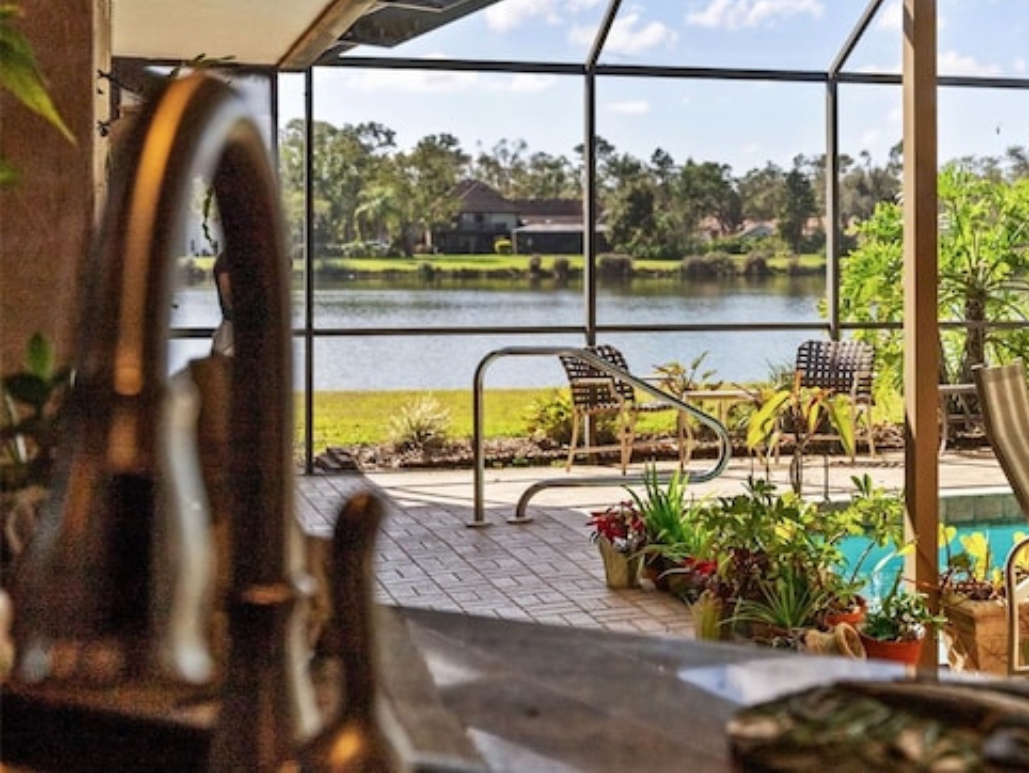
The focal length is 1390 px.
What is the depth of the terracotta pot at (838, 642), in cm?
365.6
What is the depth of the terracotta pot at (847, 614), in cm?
384.0
